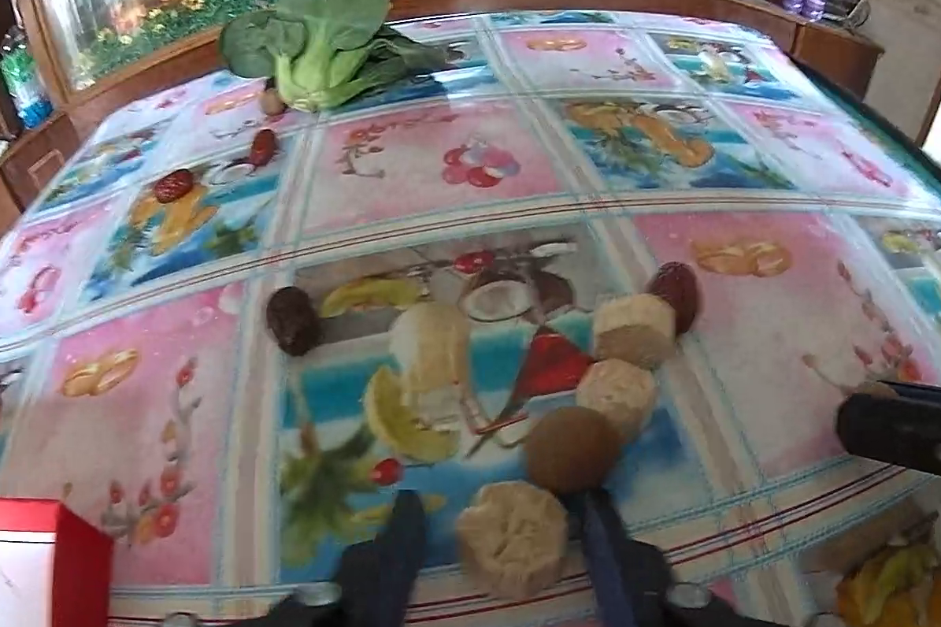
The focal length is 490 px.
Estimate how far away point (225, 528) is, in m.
0.124
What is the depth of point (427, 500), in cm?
13.0
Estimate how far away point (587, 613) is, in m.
0.111
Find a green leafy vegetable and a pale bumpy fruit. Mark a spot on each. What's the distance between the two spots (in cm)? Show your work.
Green leafy vegetable: at (324, 42), depth ≈ 24.9 cm
Pale bumpy fruit: at (512, 530), depth ≈ 10.9 cm
Gap across the image ≈ 28.7 cm
Depth gap = 24.9 - 10.9 = 14.0 cm
Straight-line distance = sqrt(gap across the image^2 + depth gap^2) = sqrt(28.7^2 + 14.0^2) = 31.9 cm
